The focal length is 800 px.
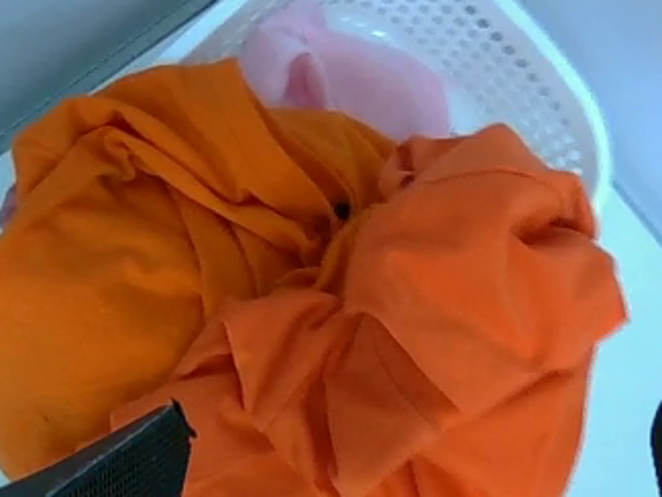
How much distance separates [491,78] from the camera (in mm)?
536

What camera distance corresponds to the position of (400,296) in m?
0.298

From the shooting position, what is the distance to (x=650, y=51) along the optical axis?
0.501 meters

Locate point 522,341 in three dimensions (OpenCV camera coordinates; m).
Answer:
(0.076, 0.037, 0.311)

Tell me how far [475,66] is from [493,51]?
0.057 ft

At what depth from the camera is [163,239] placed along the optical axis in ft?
1.193

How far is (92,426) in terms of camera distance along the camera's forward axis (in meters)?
0.333

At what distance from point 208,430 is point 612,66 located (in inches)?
14.71

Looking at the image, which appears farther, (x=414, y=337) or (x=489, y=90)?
(x=489, y=90)

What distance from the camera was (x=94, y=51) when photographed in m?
0.510

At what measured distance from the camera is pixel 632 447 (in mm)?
551

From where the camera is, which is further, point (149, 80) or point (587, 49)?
point (587, 49)

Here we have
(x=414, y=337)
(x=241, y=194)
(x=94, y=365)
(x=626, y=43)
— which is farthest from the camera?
(x=626, y=43)

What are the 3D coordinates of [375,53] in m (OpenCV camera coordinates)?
(0.029, -0.126, 0.528)

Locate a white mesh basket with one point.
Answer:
(481, 23)

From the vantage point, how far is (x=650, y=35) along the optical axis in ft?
1.620

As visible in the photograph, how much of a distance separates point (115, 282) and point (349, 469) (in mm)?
125

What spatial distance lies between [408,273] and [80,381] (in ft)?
0.464
